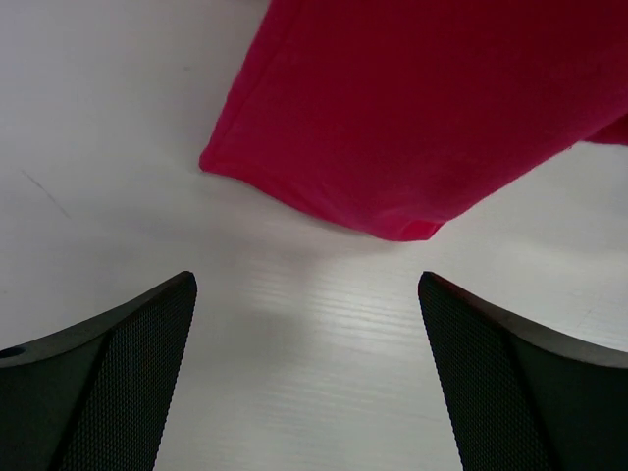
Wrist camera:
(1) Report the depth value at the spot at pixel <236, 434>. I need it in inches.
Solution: About 8.9 inches
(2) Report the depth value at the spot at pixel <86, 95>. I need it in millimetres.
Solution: About 222 millimetres
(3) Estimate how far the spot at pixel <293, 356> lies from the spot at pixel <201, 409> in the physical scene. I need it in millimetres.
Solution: About 61 millimetres
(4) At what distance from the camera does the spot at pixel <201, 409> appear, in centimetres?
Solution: About 22.2 centimetres
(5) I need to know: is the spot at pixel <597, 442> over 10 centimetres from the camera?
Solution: No
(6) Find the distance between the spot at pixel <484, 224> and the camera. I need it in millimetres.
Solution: About 276 millimetres
